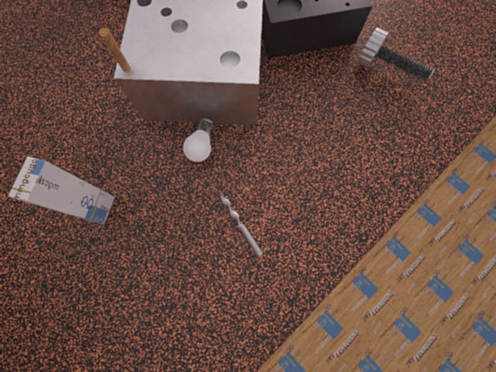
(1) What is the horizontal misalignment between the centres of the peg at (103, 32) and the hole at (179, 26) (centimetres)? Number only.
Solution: 6
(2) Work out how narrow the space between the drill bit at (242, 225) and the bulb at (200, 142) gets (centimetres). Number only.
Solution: 4
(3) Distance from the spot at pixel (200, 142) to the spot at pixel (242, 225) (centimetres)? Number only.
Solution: 9
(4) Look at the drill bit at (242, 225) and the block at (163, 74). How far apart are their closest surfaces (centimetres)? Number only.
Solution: 8
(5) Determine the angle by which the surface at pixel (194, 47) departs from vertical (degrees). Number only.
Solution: 90
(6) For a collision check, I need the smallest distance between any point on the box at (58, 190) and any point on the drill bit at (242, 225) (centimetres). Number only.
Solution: 11
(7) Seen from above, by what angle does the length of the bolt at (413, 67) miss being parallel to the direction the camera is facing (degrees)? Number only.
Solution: 55
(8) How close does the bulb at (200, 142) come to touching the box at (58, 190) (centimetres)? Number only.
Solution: 8
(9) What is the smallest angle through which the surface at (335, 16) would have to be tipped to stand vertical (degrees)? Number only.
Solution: 1
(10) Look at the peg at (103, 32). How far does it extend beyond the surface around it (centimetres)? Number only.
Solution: 4
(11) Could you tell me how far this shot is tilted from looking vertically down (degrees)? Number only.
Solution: 17
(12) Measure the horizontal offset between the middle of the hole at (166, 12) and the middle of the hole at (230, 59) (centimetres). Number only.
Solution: 8
